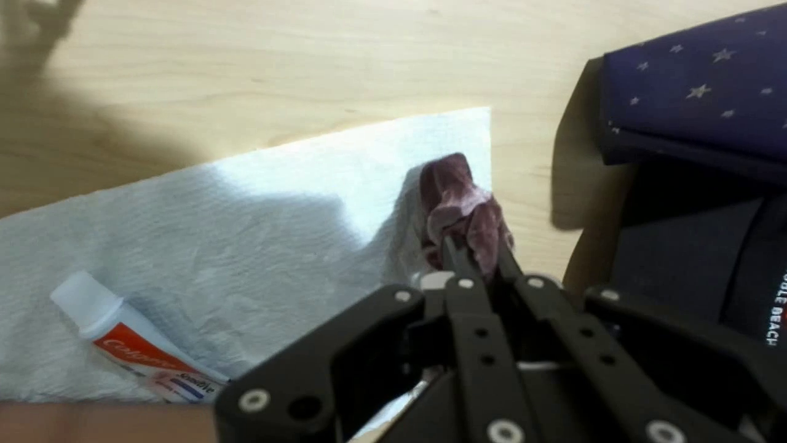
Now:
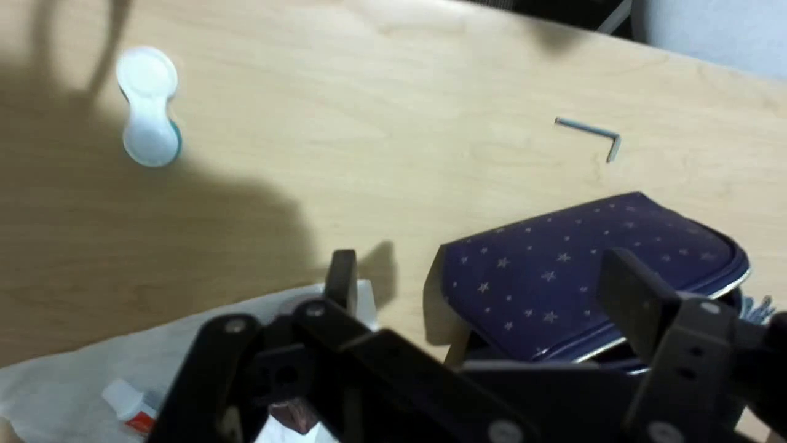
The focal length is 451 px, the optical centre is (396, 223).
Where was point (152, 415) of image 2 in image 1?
[141, 331]
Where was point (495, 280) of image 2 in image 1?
[718, 79]
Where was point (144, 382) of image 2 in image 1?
[125, 279]
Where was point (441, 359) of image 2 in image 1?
[567, 253]
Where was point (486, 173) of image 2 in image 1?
out of view
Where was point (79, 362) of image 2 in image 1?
[10, 240]
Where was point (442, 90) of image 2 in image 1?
out of view
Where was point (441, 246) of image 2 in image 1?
[591, 61]
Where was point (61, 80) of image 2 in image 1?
out of view
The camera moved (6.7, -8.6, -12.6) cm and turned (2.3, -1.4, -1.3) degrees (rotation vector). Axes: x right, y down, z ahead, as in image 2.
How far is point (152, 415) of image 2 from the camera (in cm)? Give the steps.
Same point in image 1: (141, 331)
Lens distortion: small
Corrected for the turn = (141, 331) rotated by (-2.3, 1.4, 1.3) degrees = (150, 343)
Shift in y = 343 − 415 = -72 px
Pixels from centre = 343 − 223 = 120 px
Depth = (focal length × move down − pixels from centre × move ahead) / shift = (451 × (-8.6) − 120 × (-12.6)) / (-72) = (-3878.6 − (-1512)) / (-72) = -2366.6 / (-72) = 32.9 cm
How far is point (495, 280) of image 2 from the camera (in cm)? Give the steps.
Same point in image 1: (718, 79)
Lens distortion: small
Corrected for the turn = (718, 79) rotated by (-2.3, 1.4, 1.3) degrees = (734, 104)
Shift in x = 734 − 495 = 239 px
Pixels from centre = 734 − 396 = 338 px
Depth = (focal length × move right − pixels from centre × move ahead) / shift = (451 × 6.7 − 338 × (-12.6)) / 239 = (3021.7 − (-4258.8)) / 239 = 7280.5 / 239 = 30.5 cm
